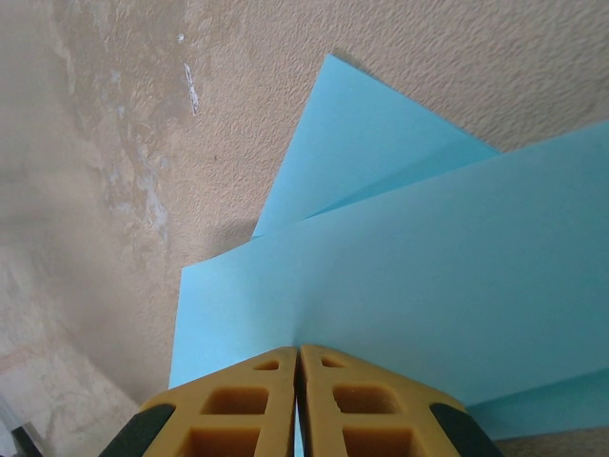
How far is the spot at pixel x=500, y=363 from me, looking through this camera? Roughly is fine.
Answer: 6 centimetres.
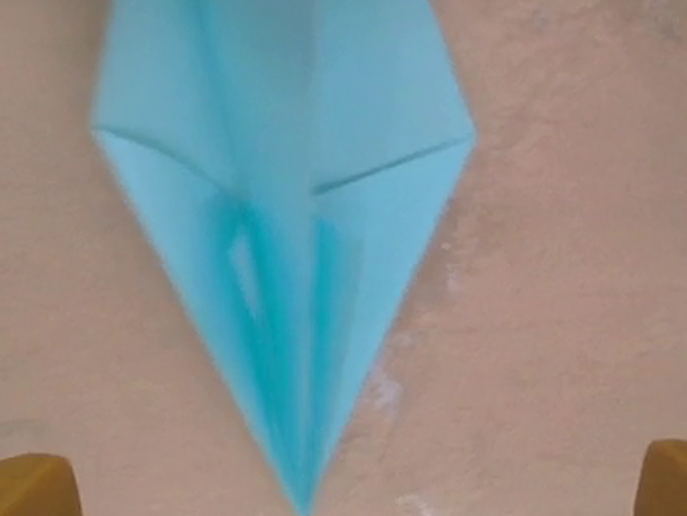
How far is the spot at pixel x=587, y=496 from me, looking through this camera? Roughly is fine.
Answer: 29 centimetres.
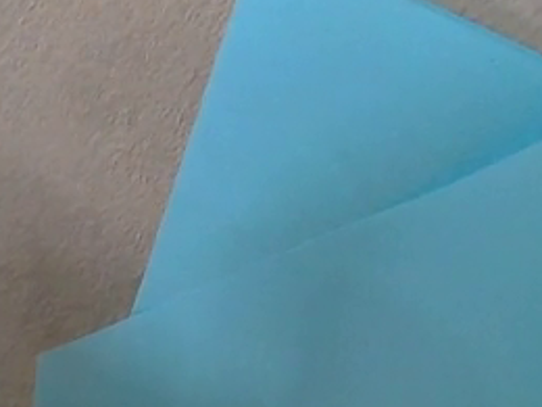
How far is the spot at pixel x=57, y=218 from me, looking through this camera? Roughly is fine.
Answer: 11 centimetres.
